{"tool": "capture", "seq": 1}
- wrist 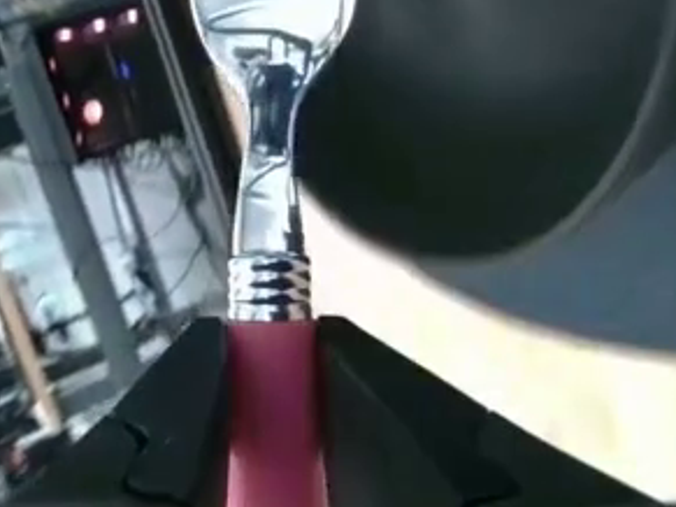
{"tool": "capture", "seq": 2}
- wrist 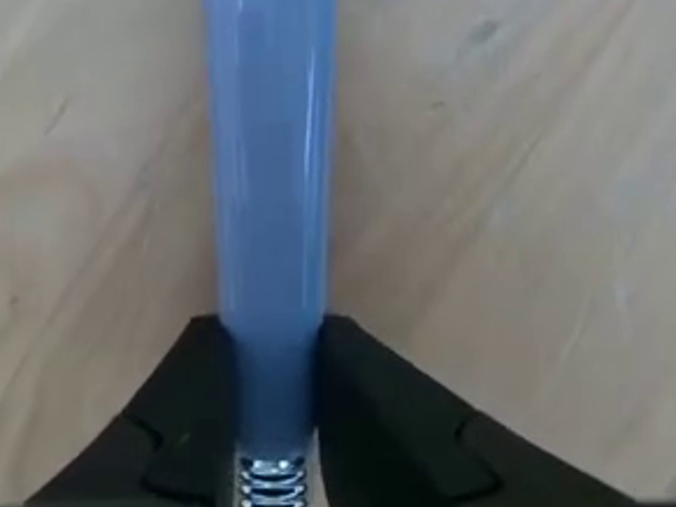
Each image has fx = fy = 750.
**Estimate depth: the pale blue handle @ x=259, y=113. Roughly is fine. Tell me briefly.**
Roughly 9 cm from the viewpoint.

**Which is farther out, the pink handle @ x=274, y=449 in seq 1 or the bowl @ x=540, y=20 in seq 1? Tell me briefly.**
The bowl is more distant.

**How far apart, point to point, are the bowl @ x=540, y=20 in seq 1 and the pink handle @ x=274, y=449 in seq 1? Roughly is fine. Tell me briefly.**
Approximately 16 cm.

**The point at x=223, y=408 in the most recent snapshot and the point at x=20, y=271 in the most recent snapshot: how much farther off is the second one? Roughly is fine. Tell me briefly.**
The gap is 4 cm.

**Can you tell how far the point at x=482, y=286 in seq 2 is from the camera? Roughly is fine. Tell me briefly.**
I'd say 12 cm.

